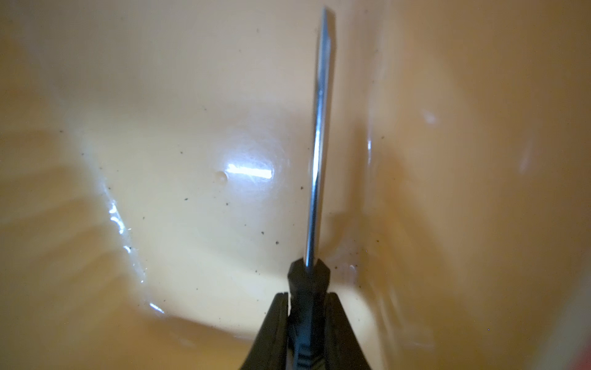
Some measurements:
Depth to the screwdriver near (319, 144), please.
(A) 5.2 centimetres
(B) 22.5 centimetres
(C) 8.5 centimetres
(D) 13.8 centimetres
C

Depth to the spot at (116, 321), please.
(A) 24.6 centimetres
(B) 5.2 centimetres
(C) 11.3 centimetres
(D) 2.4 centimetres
C

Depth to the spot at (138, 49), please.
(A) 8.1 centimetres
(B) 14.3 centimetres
A

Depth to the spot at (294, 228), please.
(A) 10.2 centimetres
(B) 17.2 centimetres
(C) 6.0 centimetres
A

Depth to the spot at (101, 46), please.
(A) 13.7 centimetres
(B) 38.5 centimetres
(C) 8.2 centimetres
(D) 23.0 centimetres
C

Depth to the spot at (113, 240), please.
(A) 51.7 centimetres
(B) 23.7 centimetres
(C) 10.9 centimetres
C

